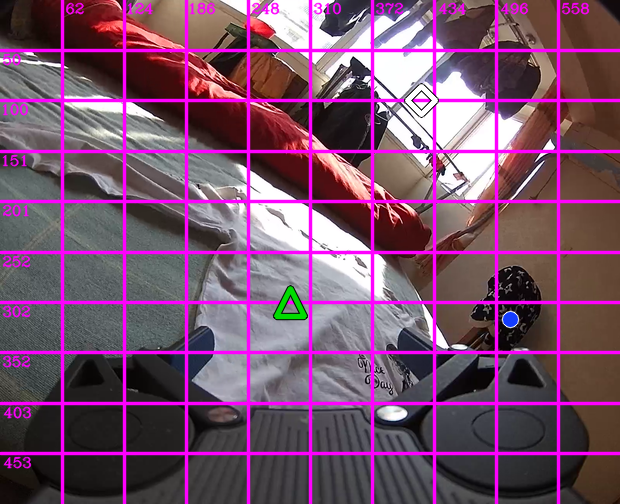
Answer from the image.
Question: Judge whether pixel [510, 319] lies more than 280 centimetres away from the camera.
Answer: No.

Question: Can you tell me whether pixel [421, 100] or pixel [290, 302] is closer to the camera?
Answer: Pixel [290, 302].

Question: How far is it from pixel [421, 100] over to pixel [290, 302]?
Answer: Around 285.6 centimetres.

